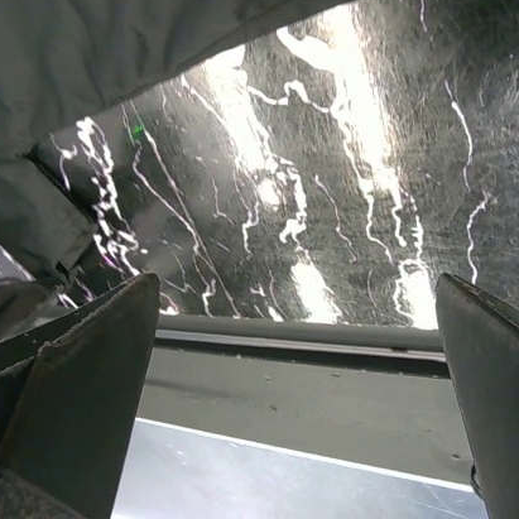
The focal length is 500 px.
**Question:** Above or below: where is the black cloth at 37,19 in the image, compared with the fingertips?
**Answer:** Above

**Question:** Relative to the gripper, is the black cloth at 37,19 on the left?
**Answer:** Yes

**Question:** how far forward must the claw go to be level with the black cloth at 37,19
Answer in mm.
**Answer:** 185

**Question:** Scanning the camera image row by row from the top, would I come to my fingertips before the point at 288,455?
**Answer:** Yes

